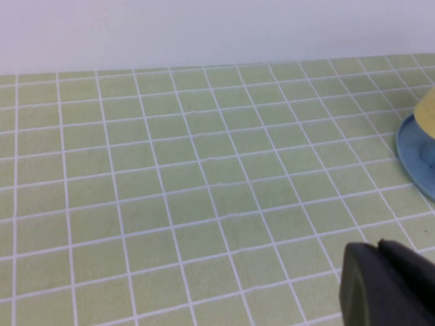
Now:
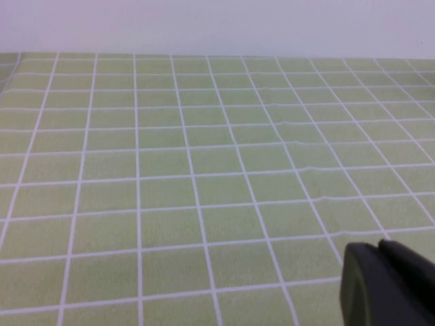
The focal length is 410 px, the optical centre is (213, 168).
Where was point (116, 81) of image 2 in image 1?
[40, 115]
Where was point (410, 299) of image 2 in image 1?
on the gripper
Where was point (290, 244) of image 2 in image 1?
[205, 305]
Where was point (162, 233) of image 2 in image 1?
[92, 307]
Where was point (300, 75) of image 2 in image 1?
[227, 91]
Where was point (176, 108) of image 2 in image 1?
[103, 147]
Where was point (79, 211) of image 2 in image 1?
[13, 292]
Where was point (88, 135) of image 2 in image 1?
[15, 194]
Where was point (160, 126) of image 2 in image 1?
[88, 174]
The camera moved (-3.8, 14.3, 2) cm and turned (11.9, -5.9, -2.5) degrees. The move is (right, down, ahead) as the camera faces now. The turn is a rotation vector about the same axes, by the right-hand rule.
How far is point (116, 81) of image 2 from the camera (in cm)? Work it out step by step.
Same point in image 1: (40, 115)
Lens distortion: small
Without the rotation = (40, 115) rotated by (-11.9, 5.9, 2.5) degrees = (89, 195)
Shift in y = 195 − 81 = 114 px
Pixels from centre = 195 − 168 = 27 px
Depth = (focal length × move down − pixels from centre × move ahead) ÷ shift = (410 × 14.3 − 27 × 2) ÷ 114 = (5863 − 54) ÷ 114 = 5809 ÷ 114 = 51.0 cm
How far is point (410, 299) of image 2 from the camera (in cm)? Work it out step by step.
Same point in image 1: it moves with the camera, so can't triangulate
Depth ≈ 7.8 cm
